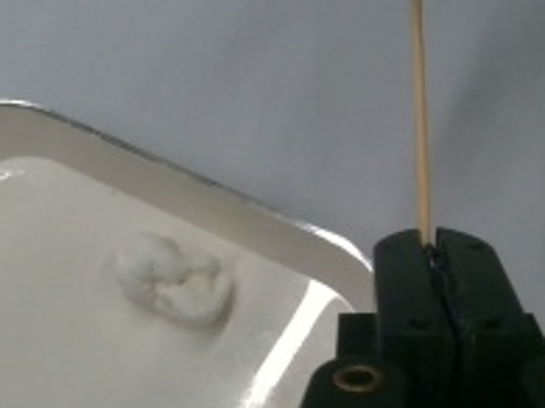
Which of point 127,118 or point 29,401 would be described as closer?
point 29,401

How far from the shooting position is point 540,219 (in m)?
0.17

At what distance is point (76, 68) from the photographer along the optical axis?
0.21 meters

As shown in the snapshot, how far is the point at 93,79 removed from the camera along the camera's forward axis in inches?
8.34

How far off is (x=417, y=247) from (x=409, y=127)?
93 millimetres

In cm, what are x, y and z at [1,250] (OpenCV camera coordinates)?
(-7.6, 1.4, 18.5)

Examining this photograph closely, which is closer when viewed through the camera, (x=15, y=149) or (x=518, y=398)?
(x=518, y=398)

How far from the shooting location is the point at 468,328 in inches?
2.96

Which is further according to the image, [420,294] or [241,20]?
[241,20]

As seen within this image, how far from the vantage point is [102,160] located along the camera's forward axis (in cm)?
18.2

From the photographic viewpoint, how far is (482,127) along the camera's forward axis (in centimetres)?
18.3

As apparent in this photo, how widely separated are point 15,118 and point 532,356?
16.1 centimetres

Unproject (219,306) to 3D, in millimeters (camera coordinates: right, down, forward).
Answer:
(-13, 27, 161)

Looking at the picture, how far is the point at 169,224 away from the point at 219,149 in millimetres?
29

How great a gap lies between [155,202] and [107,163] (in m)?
0.02

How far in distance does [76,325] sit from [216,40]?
4.04 inches

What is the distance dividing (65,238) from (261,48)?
3.40 inches

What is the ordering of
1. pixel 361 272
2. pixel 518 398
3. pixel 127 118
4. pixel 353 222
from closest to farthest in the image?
1. pixel 518 398
2. pixel 361 272
3. pixel 353 222
4. pixel 127 118

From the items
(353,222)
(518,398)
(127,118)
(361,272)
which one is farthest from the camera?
(127,118)

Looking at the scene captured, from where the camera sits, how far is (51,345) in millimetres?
171

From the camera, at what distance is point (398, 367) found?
7.2cm

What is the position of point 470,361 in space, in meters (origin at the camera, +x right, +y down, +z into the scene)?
(0.025, 0.020, 0.074)

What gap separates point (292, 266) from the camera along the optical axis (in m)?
0.17
